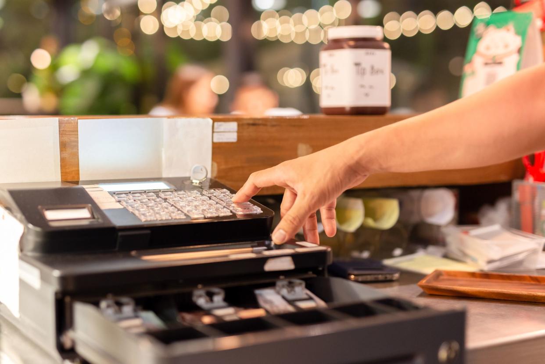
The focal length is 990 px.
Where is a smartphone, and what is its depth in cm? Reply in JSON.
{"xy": [363, 270], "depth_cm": 151.4}
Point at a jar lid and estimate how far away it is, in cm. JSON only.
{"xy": [356, 32], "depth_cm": 161.7}
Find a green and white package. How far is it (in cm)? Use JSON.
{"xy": [499, 49], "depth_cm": 177.3}
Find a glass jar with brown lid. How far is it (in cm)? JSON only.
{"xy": [355, 71], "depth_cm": 161.9}
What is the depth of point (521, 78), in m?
1.234
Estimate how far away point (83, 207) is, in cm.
125.5
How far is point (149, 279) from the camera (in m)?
1.149
